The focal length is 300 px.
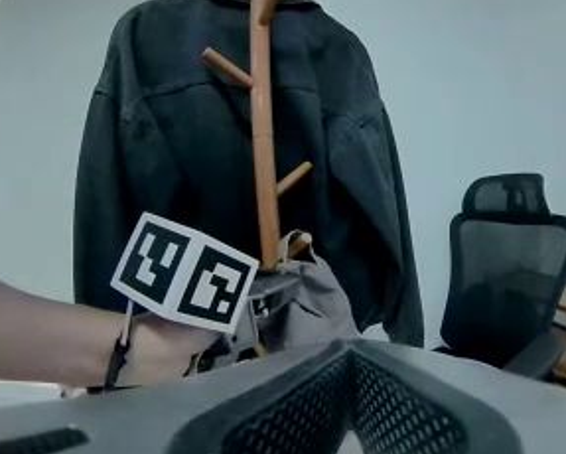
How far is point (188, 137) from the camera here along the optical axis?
45.6cm

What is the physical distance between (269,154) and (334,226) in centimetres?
16.9

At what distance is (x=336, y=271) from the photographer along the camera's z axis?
1.779 ft

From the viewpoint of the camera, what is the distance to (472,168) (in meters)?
1.249

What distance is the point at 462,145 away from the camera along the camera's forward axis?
4.046 ft

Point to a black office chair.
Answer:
[507,249]

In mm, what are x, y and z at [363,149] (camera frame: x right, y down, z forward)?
(137, -136, 491)

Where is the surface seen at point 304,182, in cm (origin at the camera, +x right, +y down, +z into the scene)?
(3.7, -7.8, 51.9)

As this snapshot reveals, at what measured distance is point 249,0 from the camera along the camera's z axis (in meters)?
0.455

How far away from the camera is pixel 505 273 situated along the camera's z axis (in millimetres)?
892

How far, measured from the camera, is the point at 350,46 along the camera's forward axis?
1.699ft

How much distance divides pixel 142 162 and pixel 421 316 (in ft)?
1.907

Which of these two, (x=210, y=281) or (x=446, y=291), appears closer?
(x=210, y=281)

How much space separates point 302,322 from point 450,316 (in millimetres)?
1083

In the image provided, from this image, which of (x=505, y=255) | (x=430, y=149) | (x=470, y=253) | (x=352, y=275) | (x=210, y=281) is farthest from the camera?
(x=430, y=149)

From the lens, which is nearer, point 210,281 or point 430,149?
point 210,281

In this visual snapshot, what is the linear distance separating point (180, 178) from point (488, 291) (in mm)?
1109

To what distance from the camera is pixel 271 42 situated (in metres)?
0.465
